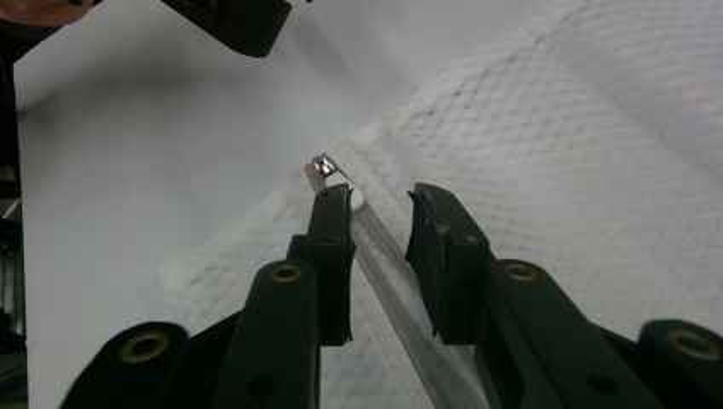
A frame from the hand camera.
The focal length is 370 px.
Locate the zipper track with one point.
(384, 256)
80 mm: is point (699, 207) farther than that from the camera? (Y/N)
Y.
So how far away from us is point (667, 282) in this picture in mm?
113 mm.
